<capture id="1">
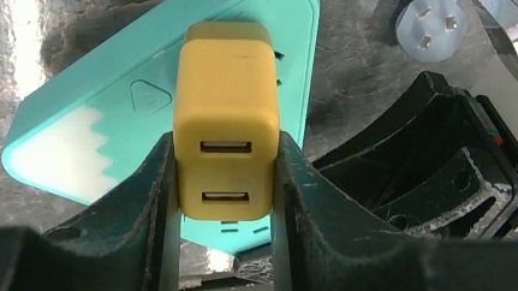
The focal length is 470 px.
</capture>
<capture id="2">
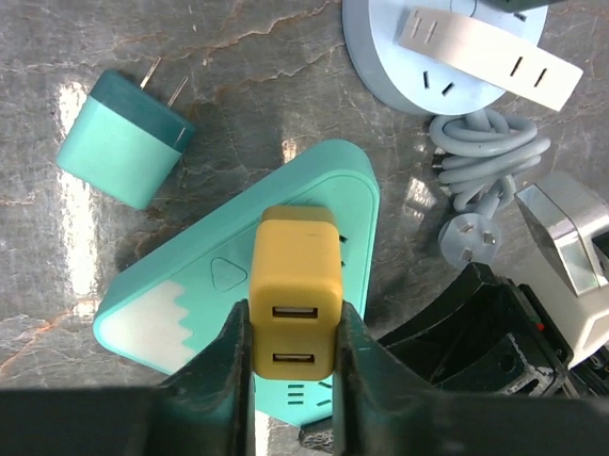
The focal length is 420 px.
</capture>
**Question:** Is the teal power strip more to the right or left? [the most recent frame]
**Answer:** left

